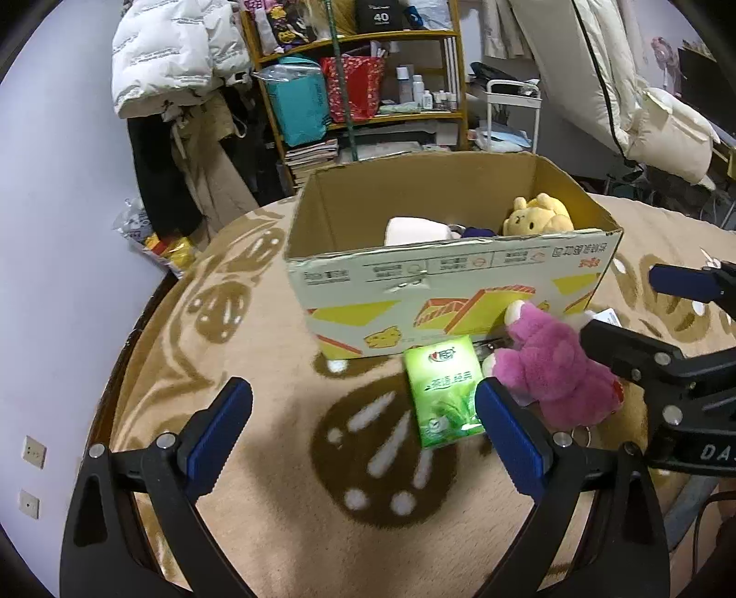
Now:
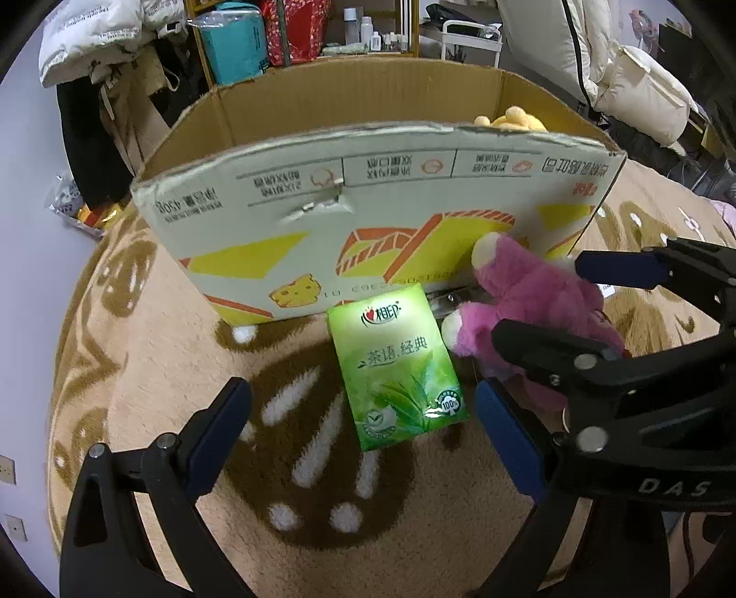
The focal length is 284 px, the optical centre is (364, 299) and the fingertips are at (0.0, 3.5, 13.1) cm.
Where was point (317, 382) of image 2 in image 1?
[392, 402]
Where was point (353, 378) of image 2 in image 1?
[420, 397]
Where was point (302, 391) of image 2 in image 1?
[381, 407]
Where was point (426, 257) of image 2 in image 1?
[473, 317]
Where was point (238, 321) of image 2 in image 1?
[335, 355]
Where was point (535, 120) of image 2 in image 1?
[559, 203]
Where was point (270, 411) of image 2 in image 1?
[355, 421]
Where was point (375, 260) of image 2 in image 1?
[439, 318]
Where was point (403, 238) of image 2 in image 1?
[459, 305]
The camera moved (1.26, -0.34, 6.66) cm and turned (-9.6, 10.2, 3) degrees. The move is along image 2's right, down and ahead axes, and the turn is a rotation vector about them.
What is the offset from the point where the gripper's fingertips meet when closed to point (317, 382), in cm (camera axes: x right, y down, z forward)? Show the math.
Same point in image 1: (392, 402)
Lens distortion: too large to triangulate
Estimated depth ≈ 15.0 cm
Right of the camera ≈ -2.6 cm
Down from the camera ≈ 4.5 cm
Offset = (right, down, depth) − fingertips = (-2.6, 4.5, 15.0) − (0.0, 3.5, 13.1) = (-2.6, 1.0, 1.9) cm
Between the fingers? no
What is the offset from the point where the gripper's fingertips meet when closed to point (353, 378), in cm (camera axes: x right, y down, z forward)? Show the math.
Same point in image 1: (420, 397)
Lens distortion: too large to triangulate
Estimated depth ≈ 12.8 cm
Right of the camera = (x − centre x) × depth / focal length = (353 − 364) × 12.8 / 284 = -0.5 cm
Down from the camera = (y − centre y) × depth / focal length = (378 − 299) × 12.8 / 284 = 3.6 cm
Offset = (right, down, depth) − fingertips = (-0.5, 3.6, 12.8) − (0.0, 3.5, 13.1) = (-0.5, 0.1, -0.3) cm
Between the fingers? yes
